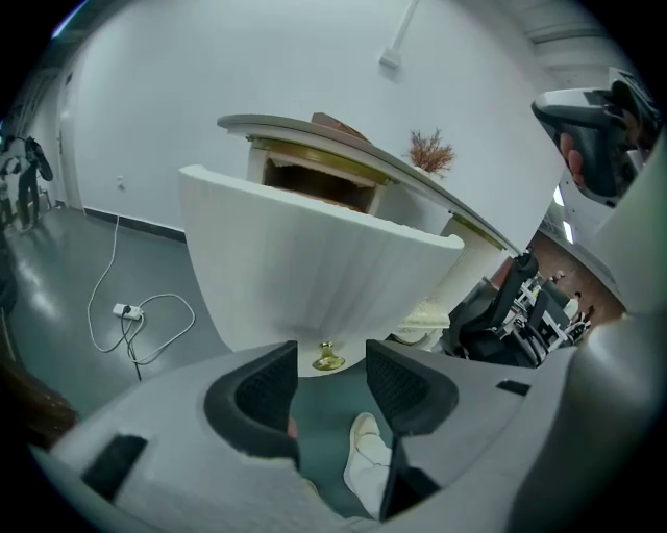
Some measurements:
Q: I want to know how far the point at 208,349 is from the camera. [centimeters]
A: 49.7 centimeters
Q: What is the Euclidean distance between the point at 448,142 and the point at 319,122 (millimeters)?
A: 726 millimeters
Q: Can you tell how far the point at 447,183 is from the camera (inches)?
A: 29.0 inches
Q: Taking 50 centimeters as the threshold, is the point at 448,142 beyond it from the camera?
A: yes
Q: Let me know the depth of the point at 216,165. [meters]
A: 0.660 meters
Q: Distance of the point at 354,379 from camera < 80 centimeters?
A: yes
